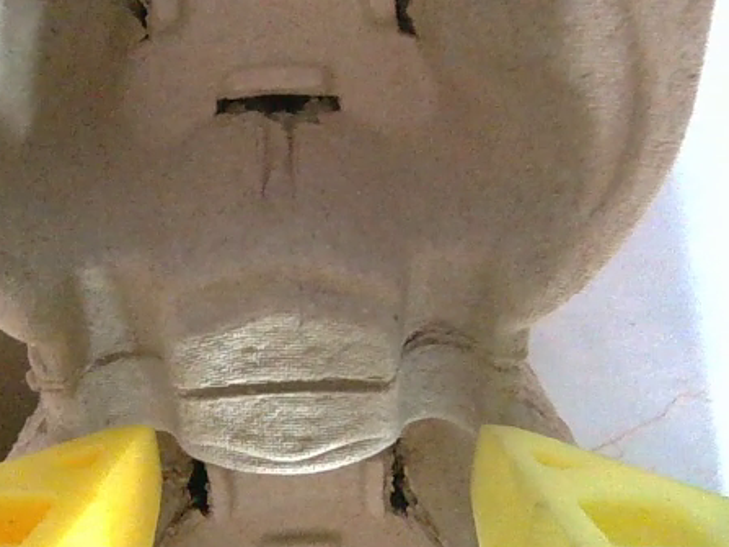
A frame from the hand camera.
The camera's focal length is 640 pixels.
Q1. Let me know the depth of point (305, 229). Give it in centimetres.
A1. 9.0 cm or so.

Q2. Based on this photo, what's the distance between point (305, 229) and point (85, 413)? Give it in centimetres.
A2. Around 4.4 cm, point to point.

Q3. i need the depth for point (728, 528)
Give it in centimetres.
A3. I'd estimate 6.9 cm.

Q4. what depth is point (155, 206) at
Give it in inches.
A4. The depth is 3.8 in.

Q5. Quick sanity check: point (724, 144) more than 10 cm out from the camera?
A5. Yes.

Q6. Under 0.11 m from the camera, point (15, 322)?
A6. Yes.

